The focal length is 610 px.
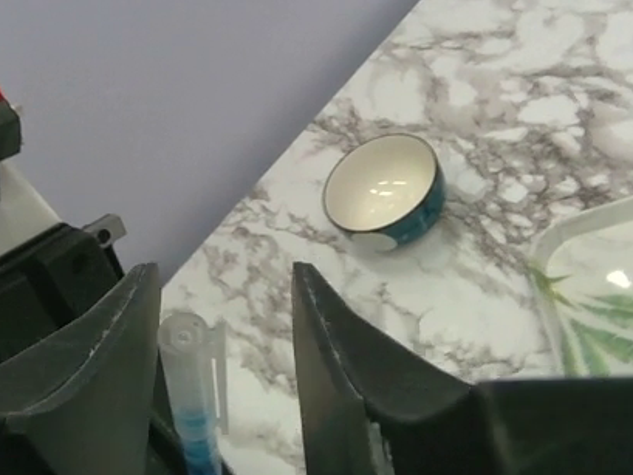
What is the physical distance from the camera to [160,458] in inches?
7.96

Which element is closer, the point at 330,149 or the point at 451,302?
the point at 451,302

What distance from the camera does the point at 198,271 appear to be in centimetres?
72.1

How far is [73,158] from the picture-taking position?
63.9 cm

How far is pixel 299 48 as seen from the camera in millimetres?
758

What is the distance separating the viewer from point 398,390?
0.249 feet

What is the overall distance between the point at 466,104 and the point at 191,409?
58.4cm

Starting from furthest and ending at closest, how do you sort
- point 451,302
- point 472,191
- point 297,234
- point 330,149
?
point 330,149
point 297,234
point 472,191
point 451,302

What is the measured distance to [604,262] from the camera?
19.64 inches

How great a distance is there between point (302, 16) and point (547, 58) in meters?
0.287

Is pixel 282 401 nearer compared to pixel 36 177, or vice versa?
pixel 282 401

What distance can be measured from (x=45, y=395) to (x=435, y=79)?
0.690 m

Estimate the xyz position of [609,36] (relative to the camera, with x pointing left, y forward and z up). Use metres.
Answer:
(-0.291, 0.625, 0.202)

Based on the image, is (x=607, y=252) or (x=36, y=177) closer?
(x=607, y=252)

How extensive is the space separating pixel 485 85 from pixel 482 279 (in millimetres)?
237

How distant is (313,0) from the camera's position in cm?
74.2

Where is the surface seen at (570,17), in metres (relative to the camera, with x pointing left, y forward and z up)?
(-0.270, 0.663, 0.235)

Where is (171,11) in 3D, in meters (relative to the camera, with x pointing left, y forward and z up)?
(0.159, 0.637, 0.247)

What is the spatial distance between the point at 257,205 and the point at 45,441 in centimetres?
67.7

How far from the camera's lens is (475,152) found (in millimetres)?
623

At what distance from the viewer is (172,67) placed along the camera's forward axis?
0.664m

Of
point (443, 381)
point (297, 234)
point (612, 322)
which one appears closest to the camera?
point (443, 381)

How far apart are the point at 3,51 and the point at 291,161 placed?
349mm
